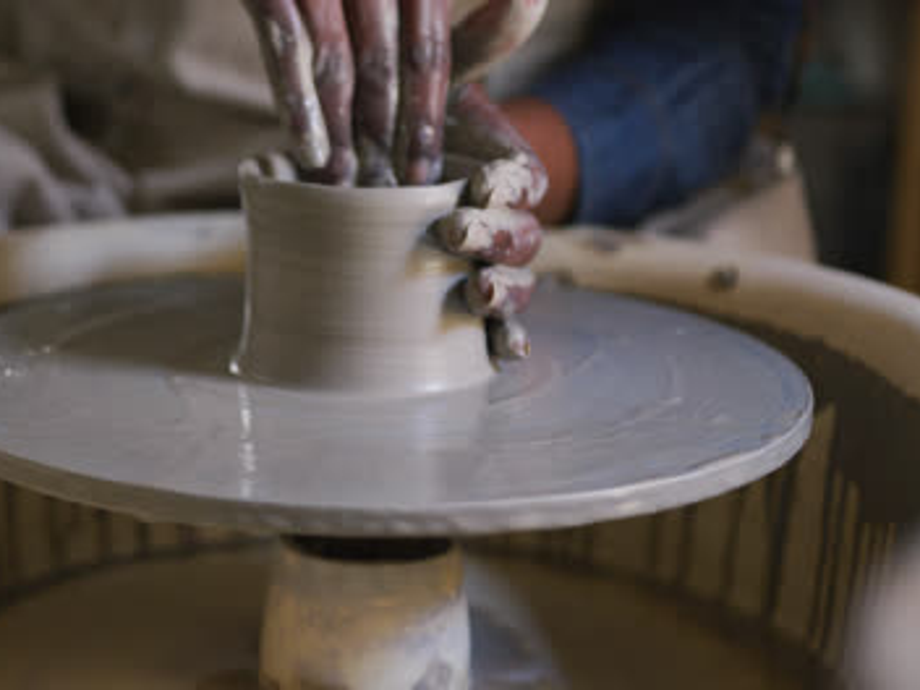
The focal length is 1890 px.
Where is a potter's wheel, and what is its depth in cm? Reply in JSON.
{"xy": [359, 456], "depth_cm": 65.1}
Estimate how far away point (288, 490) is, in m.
0.623
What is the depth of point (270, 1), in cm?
69.2
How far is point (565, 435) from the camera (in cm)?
67.3
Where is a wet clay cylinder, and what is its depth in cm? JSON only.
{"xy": [354, 291], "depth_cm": 69.7}
